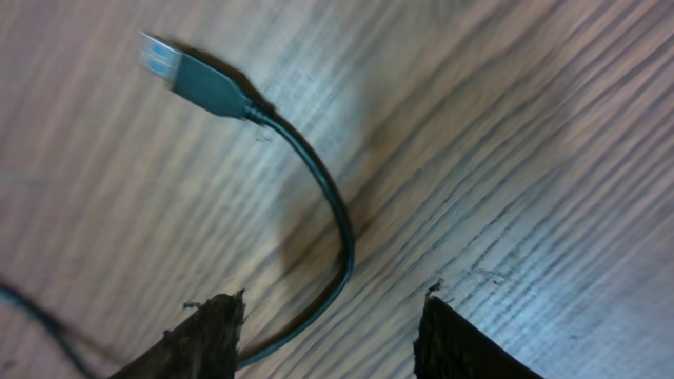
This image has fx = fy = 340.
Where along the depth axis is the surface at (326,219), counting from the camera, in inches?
5.2 in.
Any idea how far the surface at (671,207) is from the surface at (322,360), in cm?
14.1 cm.
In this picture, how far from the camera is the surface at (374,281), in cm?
13.5 cm.
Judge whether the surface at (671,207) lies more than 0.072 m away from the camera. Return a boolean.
True
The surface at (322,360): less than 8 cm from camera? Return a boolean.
False
